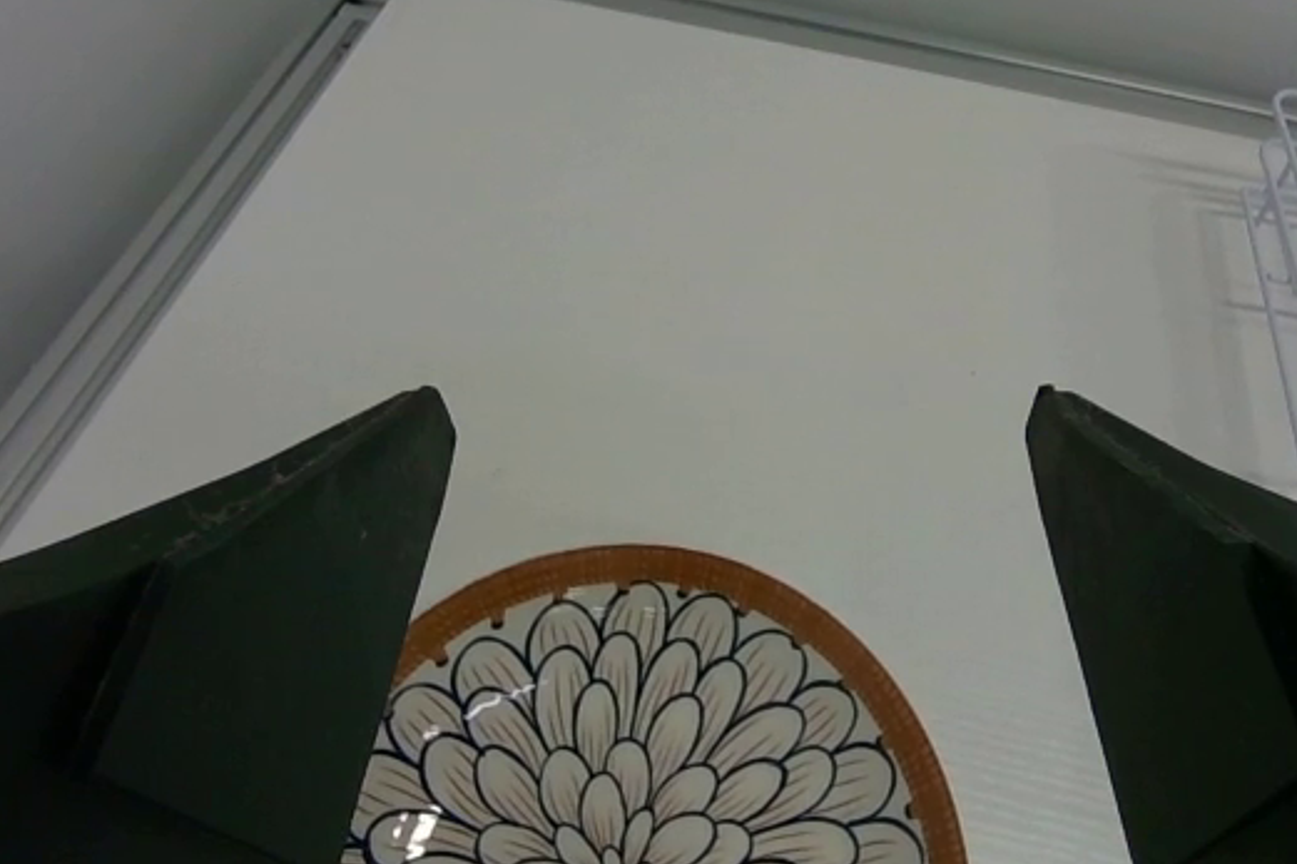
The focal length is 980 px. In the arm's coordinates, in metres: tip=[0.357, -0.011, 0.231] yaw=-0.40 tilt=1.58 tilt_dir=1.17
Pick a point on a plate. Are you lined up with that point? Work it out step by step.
Plate: pixel (638, 715)
Spot straight below the gripper: (676, 787)
Offset right in the picture ≈ -0.014 m
Offset up in the picture ≈ 0.020 m
Picture right, in the arm's axes = (cos(yaw), sin(yaw)) = (cos(-0.40), sin(-0.40)) = (0.921, -0.389)
Picture up, in the arm's axes = (-sin(yaw), cos(yaw)) = (0.389, 0.921)
Move = offset right × picture right + offset up × picture up = -0.014 × (0.921, -0.389) + 0.020 × (0.389, 0.921) = (-0.005, 0.024) m
Target = tip + move = (0.357, -0.011) + (-0.005, 0.024) = (0.352, 0.013) m
Length of the move = √((-0.005)² + 0.024²) = 0.025 m
Lined up (within 0.02 m)? 0.025 ≥ 0.02, so no
